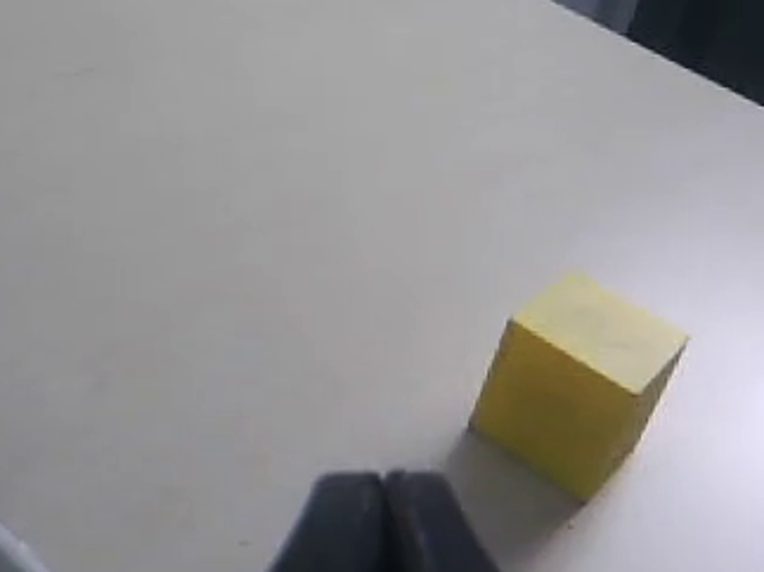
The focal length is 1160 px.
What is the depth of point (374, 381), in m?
0.496
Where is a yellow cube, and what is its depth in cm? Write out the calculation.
Pixel: (583, 367)
Edges: (527, 462), (620, 298)
Apparent size = √((620 - 527)² + (462 - 298)²) = 189 px
Physical size ≈ 7.6 cm
Depth = focal length × physical size / apparent size = 1160 × 7.6 / 189 = 46.6 cm
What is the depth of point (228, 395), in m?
0.469
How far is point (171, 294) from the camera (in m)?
0.517
